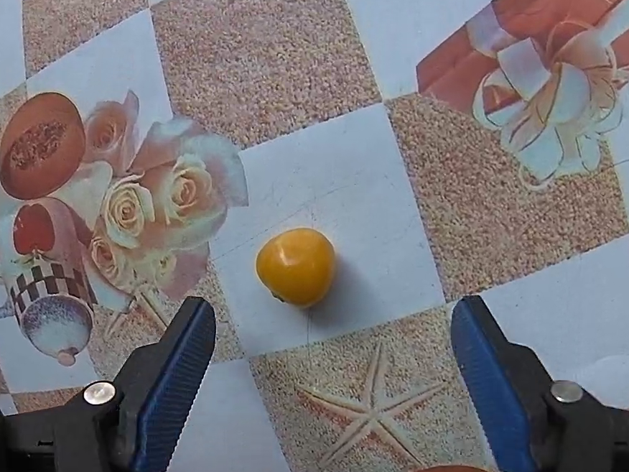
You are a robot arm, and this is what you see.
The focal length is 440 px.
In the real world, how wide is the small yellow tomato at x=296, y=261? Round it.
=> 0.02 meters, roughly.
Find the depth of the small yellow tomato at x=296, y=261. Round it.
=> It's roughly 0.12 meters from the lens.
